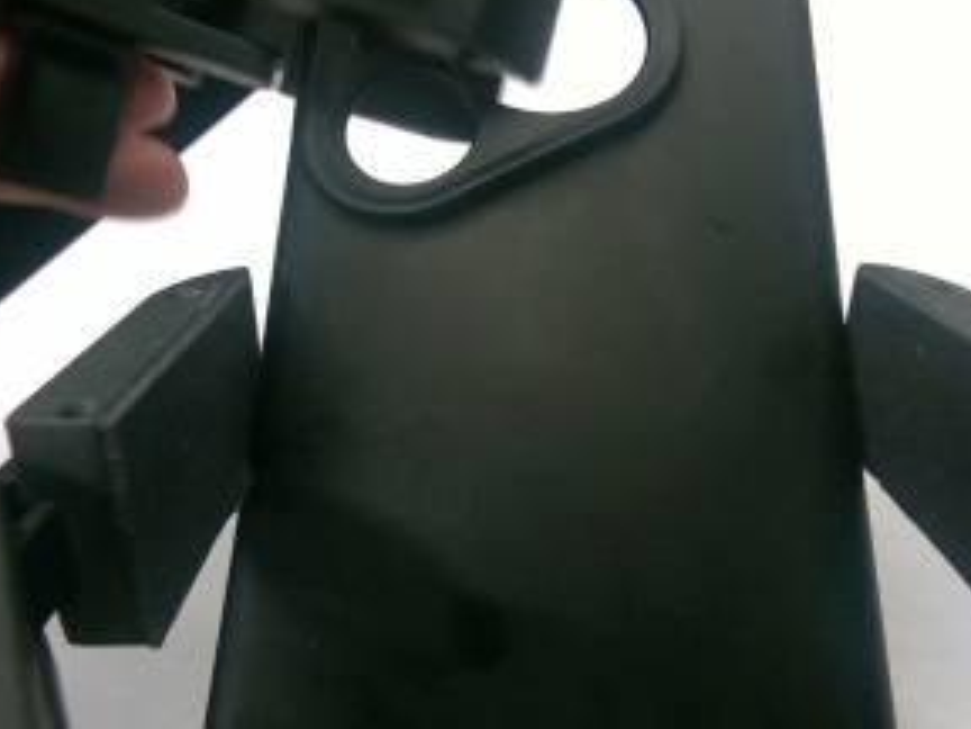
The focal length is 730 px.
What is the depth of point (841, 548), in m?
0.083
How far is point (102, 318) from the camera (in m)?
0.348
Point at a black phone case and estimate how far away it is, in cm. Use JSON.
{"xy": [554, 541], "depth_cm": 8.1}
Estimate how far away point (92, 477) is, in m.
0.063
